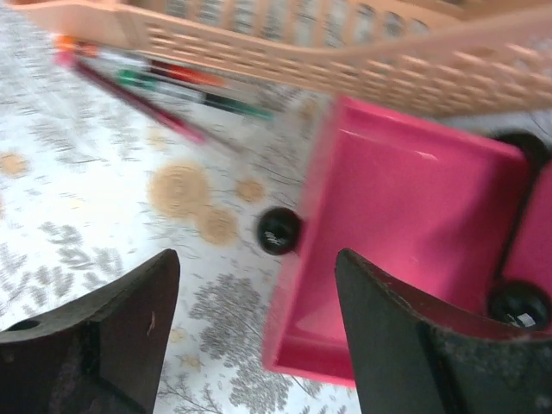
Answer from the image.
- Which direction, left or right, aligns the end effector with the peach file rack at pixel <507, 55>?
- right
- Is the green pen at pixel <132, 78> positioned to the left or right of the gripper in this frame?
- Left, judging by the image.
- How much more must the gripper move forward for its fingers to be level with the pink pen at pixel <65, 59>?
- About 6.4in, forward only.
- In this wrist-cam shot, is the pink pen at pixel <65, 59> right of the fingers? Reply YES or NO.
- NO.
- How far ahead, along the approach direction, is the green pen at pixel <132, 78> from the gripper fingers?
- Approximately 6.3in.
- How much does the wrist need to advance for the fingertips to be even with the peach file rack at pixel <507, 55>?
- Roughly 2.6in ahead of the tips.
